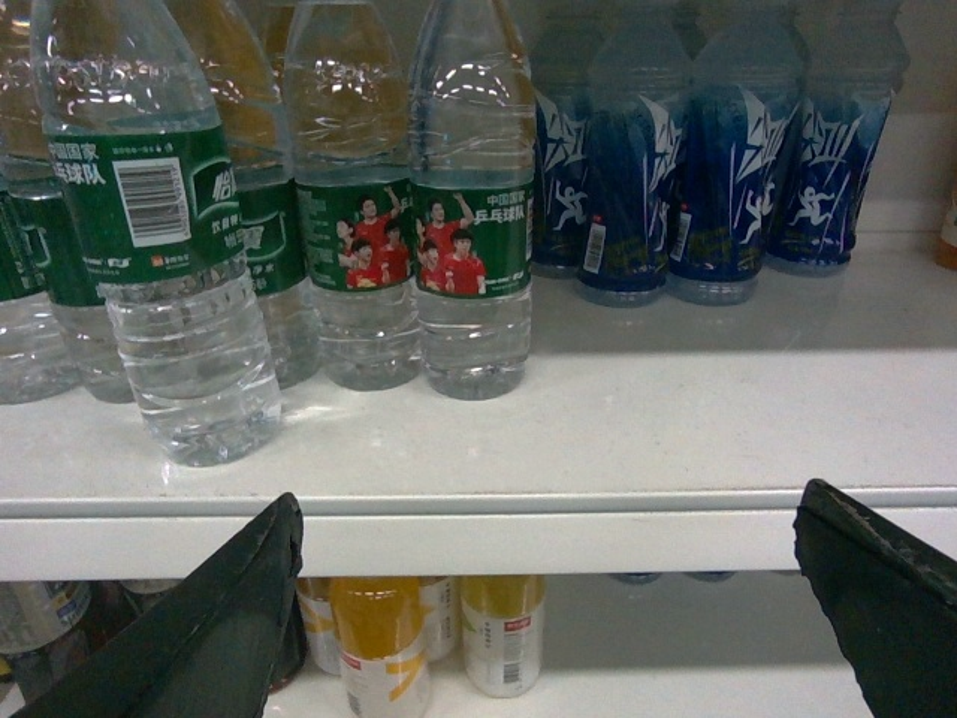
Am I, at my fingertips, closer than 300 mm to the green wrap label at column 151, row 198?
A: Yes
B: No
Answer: A
